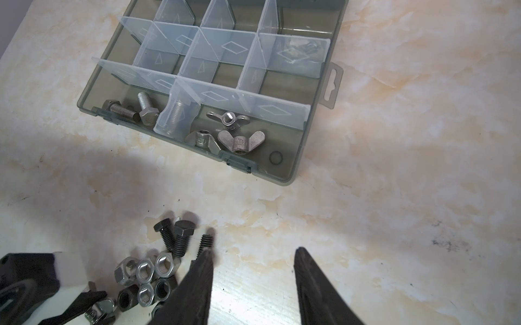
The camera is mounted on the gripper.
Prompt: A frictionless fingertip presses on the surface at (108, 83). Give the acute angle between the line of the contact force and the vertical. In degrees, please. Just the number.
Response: 89

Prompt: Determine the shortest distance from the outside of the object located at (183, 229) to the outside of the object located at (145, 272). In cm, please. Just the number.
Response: 2.9

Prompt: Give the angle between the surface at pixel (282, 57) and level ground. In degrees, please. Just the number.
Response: 88

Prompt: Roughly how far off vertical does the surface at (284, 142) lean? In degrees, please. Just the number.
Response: 88

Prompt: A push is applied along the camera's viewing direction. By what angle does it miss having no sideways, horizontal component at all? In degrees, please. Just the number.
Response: 17

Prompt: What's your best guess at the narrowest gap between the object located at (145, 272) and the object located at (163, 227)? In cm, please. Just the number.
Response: 2.1

